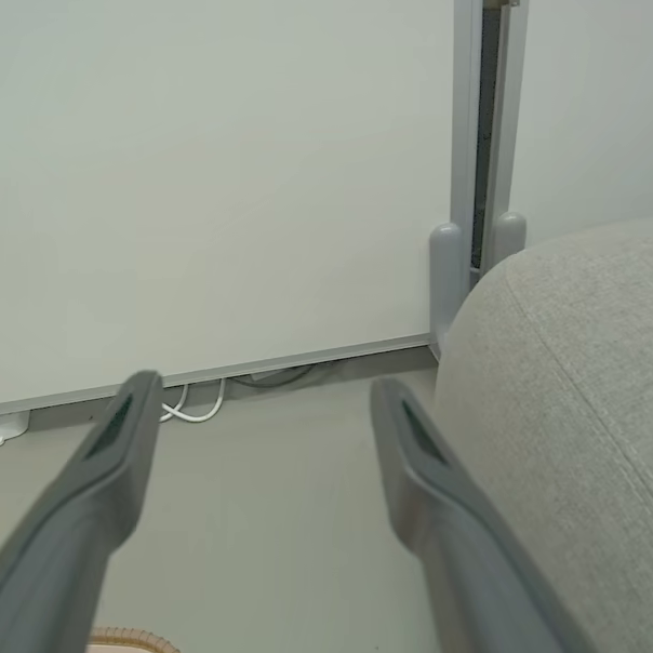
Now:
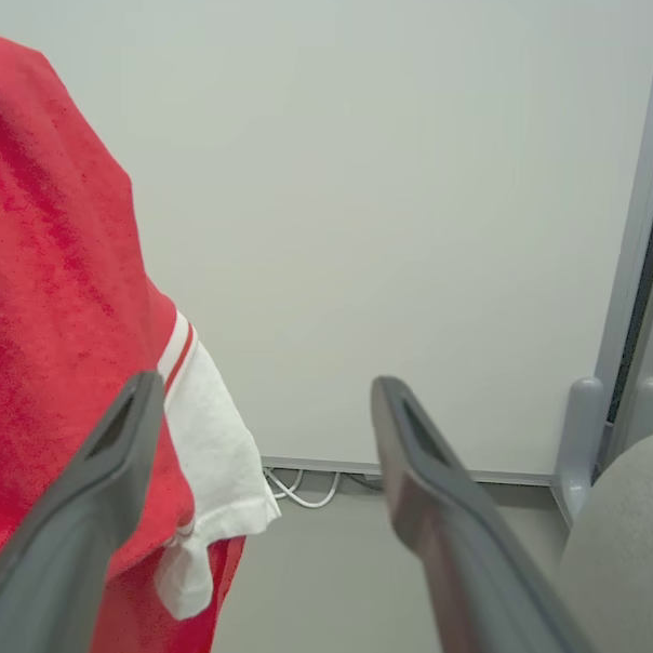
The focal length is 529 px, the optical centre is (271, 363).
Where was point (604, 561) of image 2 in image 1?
[462, 407]
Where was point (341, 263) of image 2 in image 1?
[156, 143]
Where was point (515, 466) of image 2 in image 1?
[391, 333]
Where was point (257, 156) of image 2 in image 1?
[19, 23]
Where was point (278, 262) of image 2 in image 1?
[84, 155]
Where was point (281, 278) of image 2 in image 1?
[93, 174]
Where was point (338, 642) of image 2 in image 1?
[240, 550]
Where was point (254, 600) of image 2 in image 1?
[149, 530]
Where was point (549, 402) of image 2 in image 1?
[412, 259]
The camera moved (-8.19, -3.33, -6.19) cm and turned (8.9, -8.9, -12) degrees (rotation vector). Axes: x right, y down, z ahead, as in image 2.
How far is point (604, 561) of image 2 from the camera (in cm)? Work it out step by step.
In image 1: (462, 407)
Lens distortion: too large to triangulate
Depth by eye ≈ 39.9 cm
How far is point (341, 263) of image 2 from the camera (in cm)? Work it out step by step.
In image 1: (156, 143)
Lens distortion: small
Corrected for the turn = (156, 143) rotated by (-8.9, 8.9, 12) degrees = (280, 227)
Disparity in x = 280 - 341 = -61 px
Pixels from centre = 280 - 271 = 9 px
Depth = (focal length * move right - pixels from centre * move ahead) / disparity = (529 * (-8.19) - 9 * (-6.19)) / (-61) = (-4332.51 - (-55.71)) / (-61) = -4276.8 / (-61) = 70.1 cm
